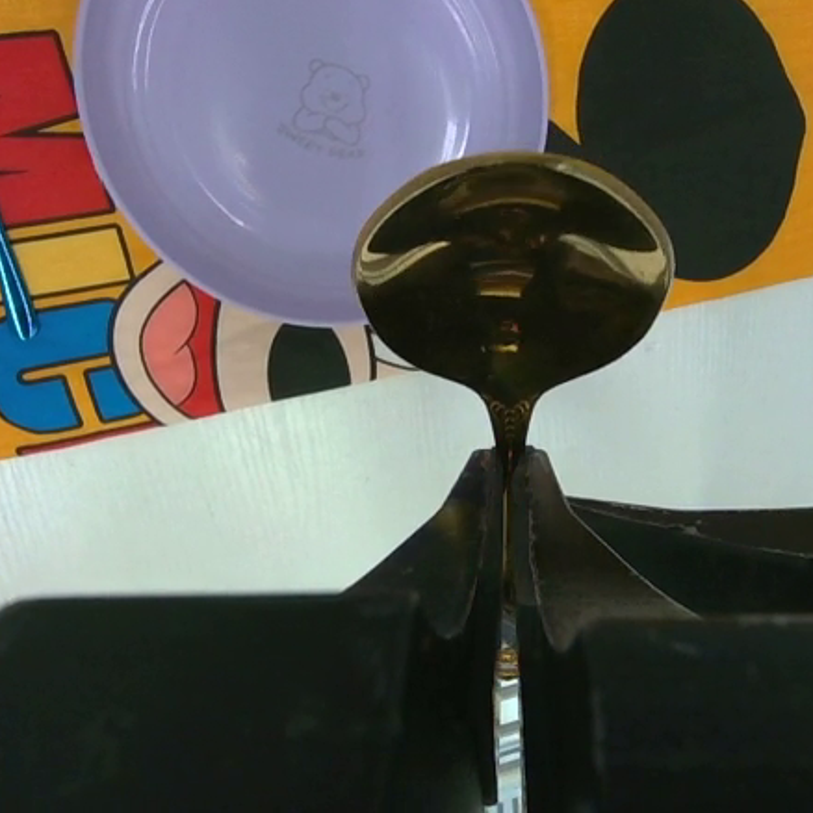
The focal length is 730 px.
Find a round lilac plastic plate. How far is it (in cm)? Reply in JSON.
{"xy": [275, 71], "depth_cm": 32.2}
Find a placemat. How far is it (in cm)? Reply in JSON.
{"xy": [721, 52], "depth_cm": 38.5}
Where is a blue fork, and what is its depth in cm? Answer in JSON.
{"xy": [15, 294], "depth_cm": 32.0}
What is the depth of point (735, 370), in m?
0.45
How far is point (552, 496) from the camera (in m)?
0.11
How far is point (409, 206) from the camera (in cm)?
12.0
